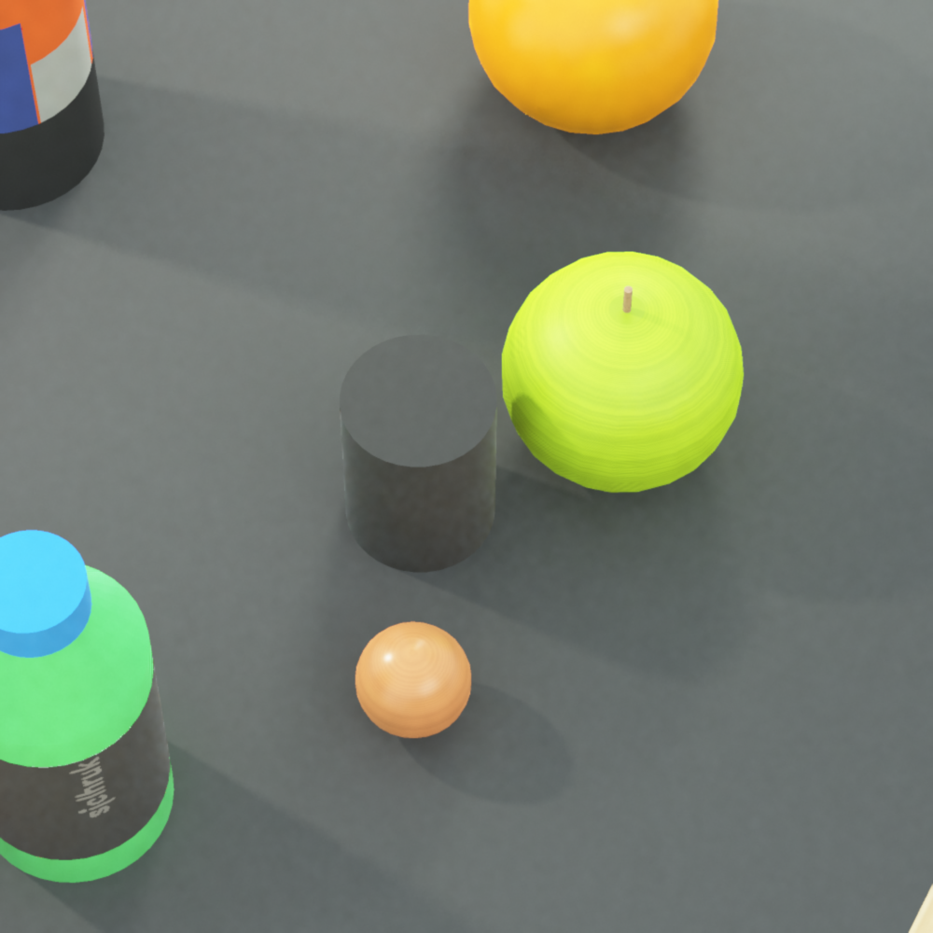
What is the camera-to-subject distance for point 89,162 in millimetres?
1037

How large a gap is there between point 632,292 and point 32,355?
0.653 ft

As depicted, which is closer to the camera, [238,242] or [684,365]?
[684,365]

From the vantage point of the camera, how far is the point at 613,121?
1.017m

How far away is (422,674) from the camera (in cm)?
90.9

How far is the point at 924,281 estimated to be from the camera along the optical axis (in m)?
1.018

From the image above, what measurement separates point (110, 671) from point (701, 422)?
0.652 feet

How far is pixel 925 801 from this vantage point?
3.029 feet

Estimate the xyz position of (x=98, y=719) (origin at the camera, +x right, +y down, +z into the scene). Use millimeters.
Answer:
(-95, 66, 839)

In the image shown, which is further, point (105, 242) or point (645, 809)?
point (105, 242)

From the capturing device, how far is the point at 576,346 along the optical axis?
0.930 m

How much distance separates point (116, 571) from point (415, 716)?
0.111 meters

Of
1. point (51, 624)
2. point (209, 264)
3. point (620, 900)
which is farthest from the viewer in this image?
point (209, 264)

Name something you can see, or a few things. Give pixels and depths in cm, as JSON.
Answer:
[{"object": "ball", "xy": [413, 679], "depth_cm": 90.8}]

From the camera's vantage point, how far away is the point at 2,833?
896mm

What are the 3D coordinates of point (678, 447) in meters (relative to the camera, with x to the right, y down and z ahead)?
(0.061, -0.006, 0.937)

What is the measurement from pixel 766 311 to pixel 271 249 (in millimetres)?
157

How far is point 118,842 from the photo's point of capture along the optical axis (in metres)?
0.897
